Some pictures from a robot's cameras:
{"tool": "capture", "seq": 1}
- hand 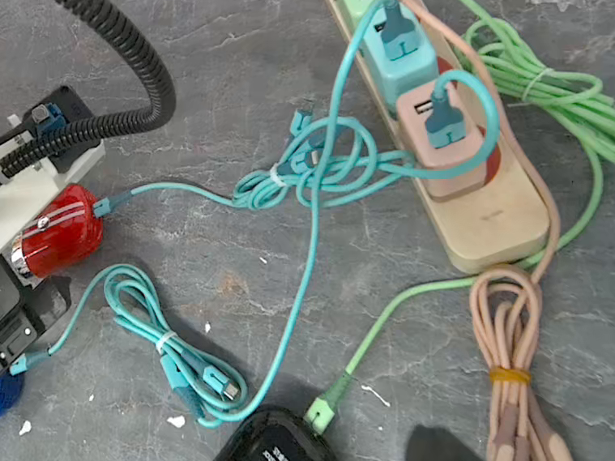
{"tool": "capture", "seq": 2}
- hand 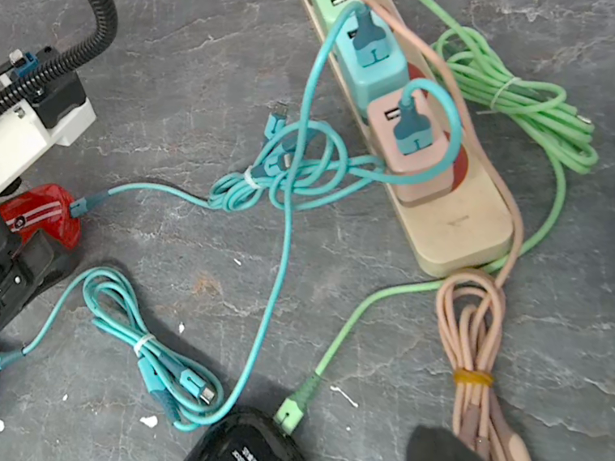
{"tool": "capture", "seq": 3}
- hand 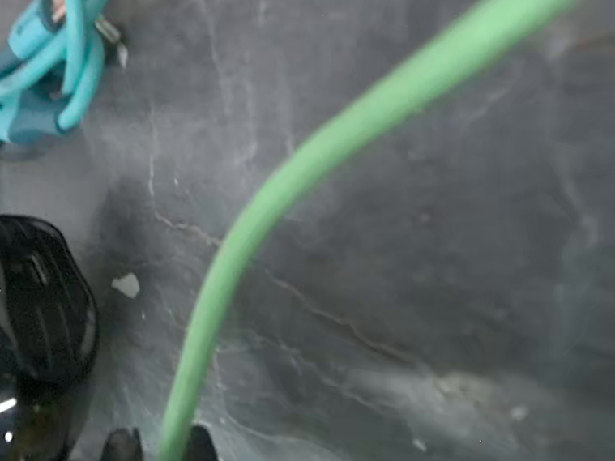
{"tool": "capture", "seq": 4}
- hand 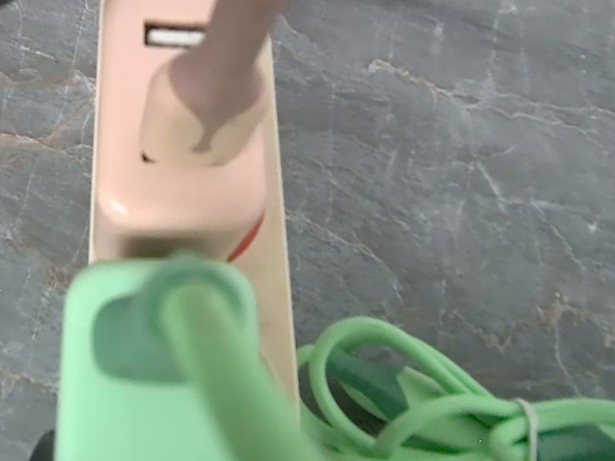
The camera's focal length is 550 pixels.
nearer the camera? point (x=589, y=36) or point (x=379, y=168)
Point (x=379, y=168)
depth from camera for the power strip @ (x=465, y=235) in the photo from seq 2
12 inches
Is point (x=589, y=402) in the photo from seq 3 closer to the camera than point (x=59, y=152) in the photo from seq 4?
Yes
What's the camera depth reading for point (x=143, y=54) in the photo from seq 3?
4 inches
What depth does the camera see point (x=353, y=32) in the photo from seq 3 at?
3 inches
